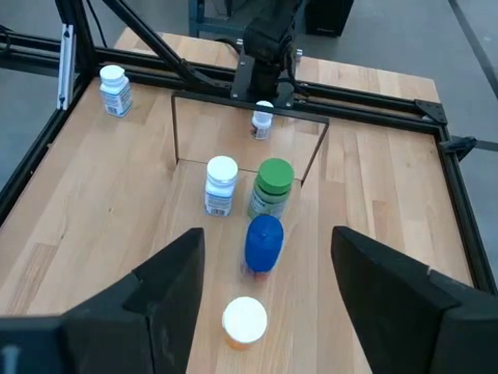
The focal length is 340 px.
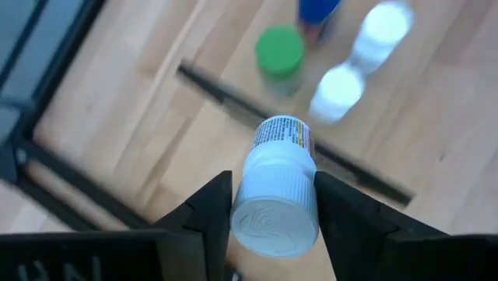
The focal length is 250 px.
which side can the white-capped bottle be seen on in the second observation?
right

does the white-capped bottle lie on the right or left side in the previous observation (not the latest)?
left

